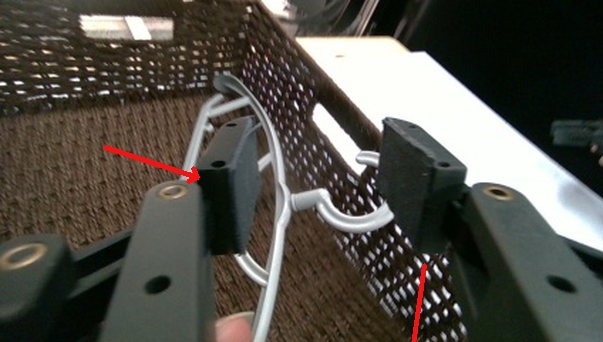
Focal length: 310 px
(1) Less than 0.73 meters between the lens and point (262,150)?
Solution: yes
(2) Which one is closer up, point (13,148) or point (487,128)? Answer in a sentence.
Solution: The nearer one is point (13,148).
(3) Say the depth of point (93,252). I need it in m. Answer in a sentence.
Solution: I'd say 0.071 meters.
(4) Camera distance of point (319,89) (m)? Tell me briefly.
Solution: 0.288 meters or so.
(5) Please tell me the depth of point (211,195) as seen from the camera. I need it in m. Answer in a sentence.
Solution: Its depth is about 0.084 meters.
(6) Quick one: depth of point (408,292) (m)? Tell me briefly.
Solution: Roughly 0.257 meters from the viewpoint.
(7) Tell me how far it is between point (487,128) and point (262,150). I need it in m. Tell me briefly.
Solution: 0.477 meters or so.
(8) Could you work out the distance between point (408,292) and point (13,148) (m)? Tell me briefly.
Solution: Roughly 0.353 meters in a straight line.
